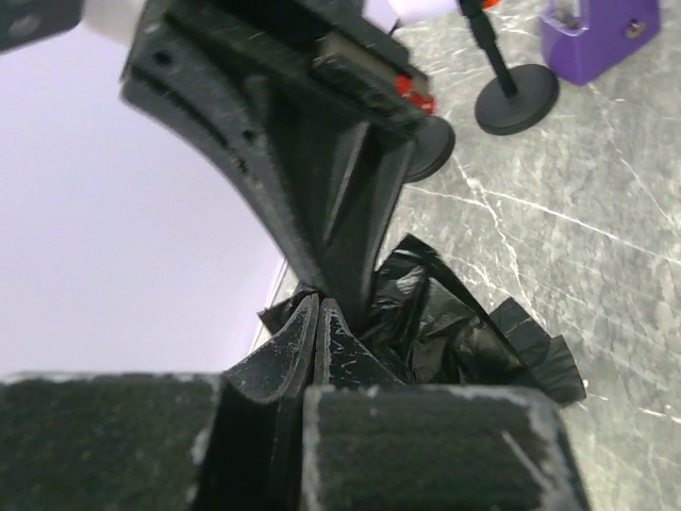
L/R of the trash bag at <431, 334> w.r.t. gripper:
right
